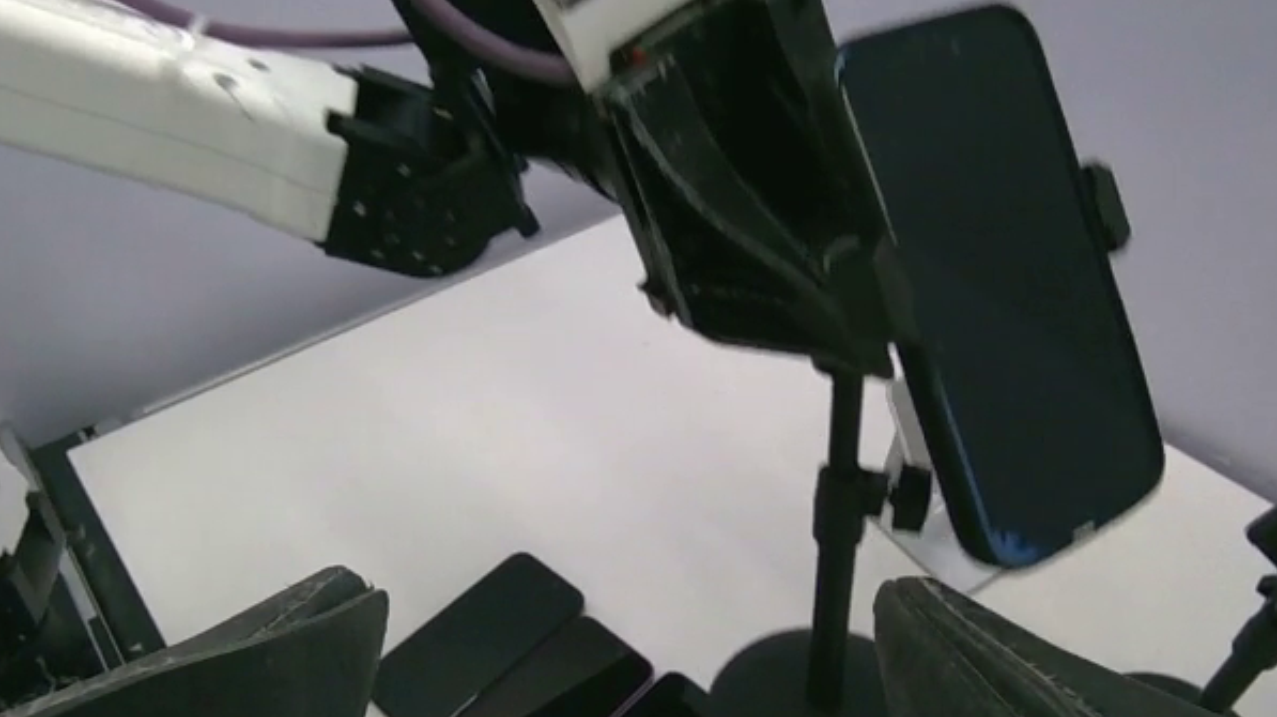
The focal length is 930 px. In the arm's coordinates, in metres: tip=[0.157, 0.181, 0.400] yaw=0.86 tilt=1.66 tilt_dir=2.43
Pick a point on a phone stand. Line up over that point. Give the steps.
Phone stand: pixel (798, 711)
Where the gripper would land: below the picture
Gap right in the picture ≈ 0.071 m
Gap up in the picture ≈ 0.132 m
Picture right, in the arm's axes = (cos(yaw), sin(yaw)) = (cos(0.86), sin(0.86)) = (0.652, 0.758)
Picture up, in the arm's axes = (-sin(yaw), cos(yaw)) = (-0.758, 0.652)
Move = gap right × picture right + gap up × picture up = 0.071 × (0.652, 0.758) + 0.132 × (-0.758, 0.652) = (-0.054, 0.140) m
Goal = tip + move = (0.157, 0.181) + (-0.054, 0.140) = (0.103, 0.321) m
Distance to move = √((-0.054)² + 0.140²) = 0.150 m
Lined up to begin with (within 0.02 m)? 0.150 ≥ 0.02, so no
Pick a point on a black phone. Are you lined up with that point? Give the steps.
Black phone: pixel (1025, 379)
Where the gripper would land: below the picture
Gap right in the picture ≈ 0.107 m
Gap up in the picture ≈ 0.103 m
Picture right, in the arm's axes = (cos(yaw), sin(yaw)) = (cos(0.86), sin(0.86)) = (0.652, 0.758)
Picture up, in the arm's axes = (-sin(yaw), cos(yaw)) = (-0.758, 0.652)
Move = gap right × picture right + gap up × picture up = 0.107 × (0.652, 0.758) + 0.103 × (-0.758, 0.652) = (-0.008, 0.148) m
Goal = tip + move = (0.157, 0.181) + (-0.008, 0.148) = (0.149, 0.329) m
Distance to move = √((-0.008)² + 0.148²) = 0.148 m
Lined up (within 0.02 m)? 0.148 ≥ 0.02, so no
